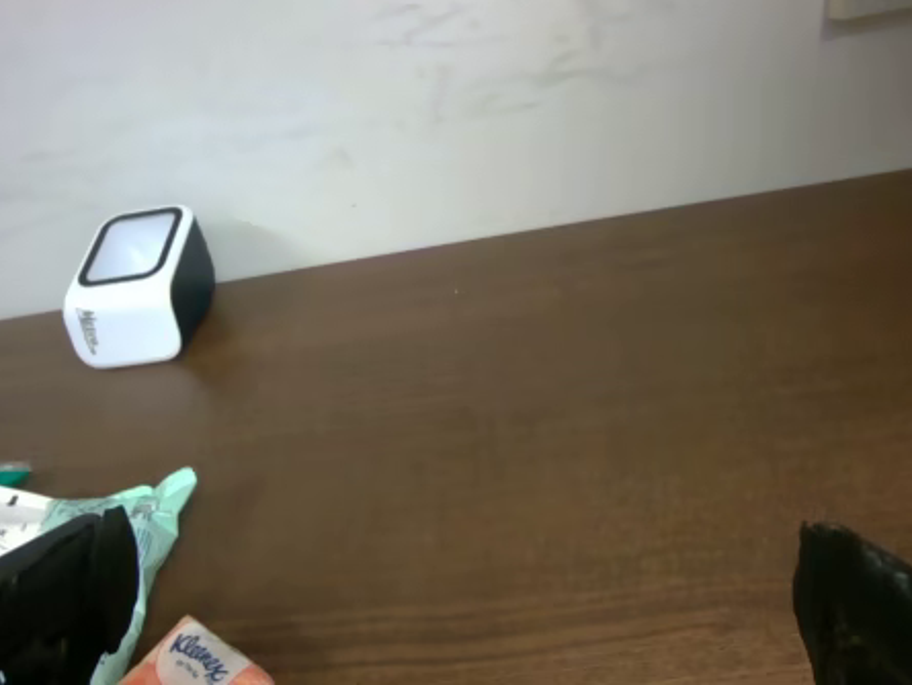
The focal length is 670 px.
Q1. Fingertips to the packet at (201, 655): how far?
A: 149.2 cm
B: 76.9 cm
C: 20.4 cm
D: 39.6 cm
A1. C

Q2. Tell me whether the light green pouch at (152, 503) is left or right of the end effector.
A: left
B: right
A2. A

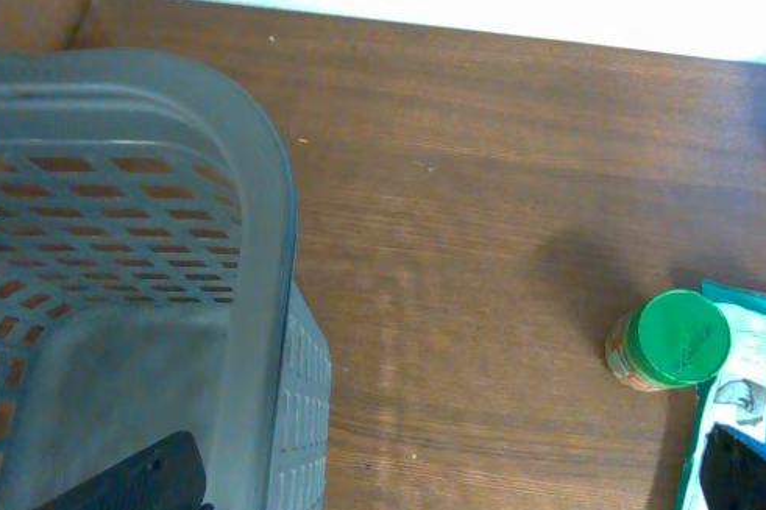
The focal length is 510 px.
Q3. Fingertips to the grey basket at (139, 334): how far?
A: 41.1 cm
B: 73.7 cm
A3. A

